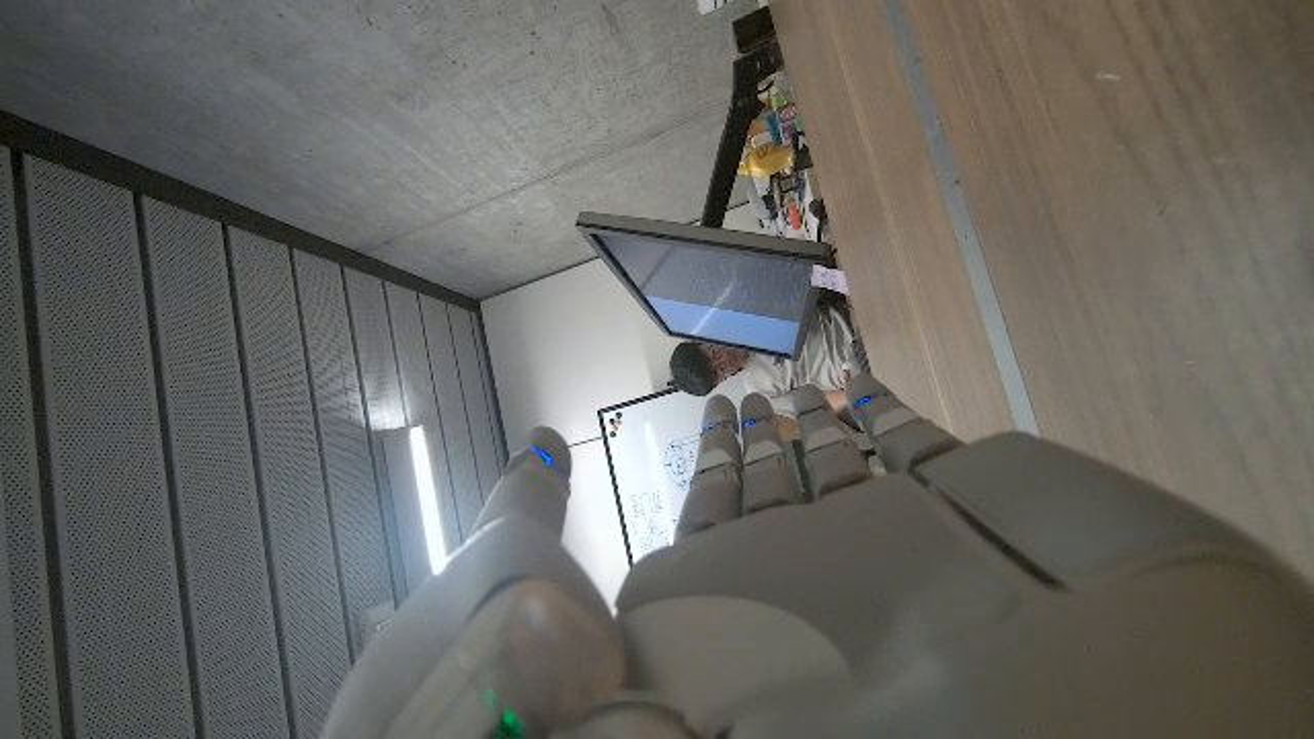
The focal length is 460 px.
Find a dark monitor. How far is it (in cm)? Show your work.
Position in the image: (719, 284)
Endpoints: (616, 273), (815, 301)
Size in the image = √((815 − 616)² + (301 − 273)²) = 201 px
Real size ≈ 36.2 cm
Depth = focal length × real size / size in the image = 460 × 36.2 / 201 = 82.8 cm
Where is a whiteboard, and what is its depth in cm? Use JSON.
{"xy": [649, 423], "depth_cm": 211.6}
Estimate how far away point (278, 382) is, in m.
1.455
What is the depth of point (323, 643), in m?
1.380
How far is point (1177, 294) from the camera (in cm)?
13.1
